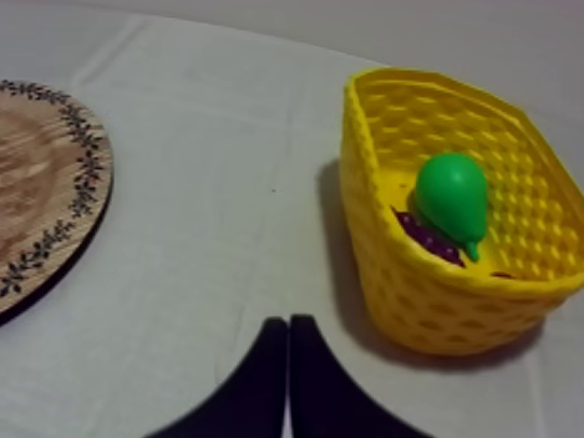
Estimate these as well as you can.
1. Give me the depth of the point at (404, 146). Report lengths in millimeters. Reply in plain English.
The distance between the lens and the point at (404, 146) is 429 mm.
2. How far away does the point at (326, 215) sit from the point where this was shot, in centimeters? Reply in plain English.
In this image, the depth of the point at (326, 215) is roughly 39.5 cm.
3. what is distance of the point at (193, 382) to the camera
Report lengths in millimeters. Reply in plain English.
The point at (193, 382) is at a depth of 272 mm.
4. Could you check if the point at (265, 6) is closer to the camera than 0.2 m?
no
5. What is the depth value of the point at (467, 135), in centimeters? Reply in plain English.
The distance from the camera to the point at (467, 135) is 42.1 cm.
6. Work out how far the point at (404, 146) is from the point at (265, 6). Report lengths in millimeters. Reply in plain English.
The estimated distance from the point at (265, 6) to the point at (404, 146) is 300 mm.
